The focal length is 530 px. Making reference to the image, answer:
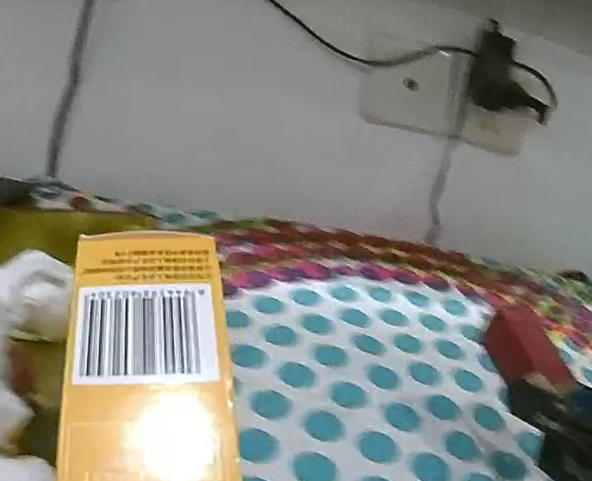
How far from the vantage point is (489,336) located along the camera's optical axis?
28.8 cm

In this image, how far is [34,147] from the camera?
511 millimetres

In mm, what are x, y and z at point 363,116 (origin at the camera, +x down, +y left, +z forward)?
(-121, -69, 508)

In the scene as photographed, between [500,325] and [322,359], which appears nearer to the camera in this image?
[500,325]

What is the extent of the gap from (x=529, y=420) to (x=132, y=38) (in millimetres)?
452

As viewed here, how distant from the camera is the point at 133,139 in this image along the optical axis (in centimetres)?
51.3

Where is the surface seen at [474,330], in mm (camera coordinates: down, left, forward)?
(65, -149, 415)

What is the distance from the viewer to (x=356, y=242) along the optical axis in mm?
524

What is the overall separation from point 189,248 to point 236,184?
0.433 metres

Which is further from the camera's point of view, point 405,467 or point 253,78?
point 253,78

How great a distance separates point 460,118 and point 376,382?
293 mm

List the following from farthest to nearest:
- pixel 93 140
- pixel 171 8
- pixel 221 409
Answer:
pixel 93 140, pixel 171 8, pixel 221 409

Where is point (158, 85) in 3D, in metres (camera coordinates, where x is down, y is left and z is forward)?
(-0.154, 0.124, 0.492)

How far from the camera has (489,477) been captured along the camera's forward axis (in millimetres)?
272

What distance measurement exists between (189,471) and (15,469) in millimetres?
146

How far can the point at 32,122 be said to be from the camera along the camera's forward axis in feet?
1.640

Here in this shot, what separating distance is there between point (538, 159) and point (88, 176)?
47.5cm

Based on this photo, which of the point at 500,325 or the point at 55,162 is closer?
the point at 500,325

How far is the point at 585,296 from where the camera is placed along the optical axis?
0.535 meters

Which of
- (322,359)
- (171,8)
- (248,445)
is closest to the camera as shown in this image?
(248,445)

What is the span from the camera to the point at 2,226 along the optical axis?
0.359m

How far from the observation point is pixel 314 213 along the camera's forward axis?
0.548 m

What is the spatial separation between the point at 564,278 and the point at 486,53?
27.2 cm
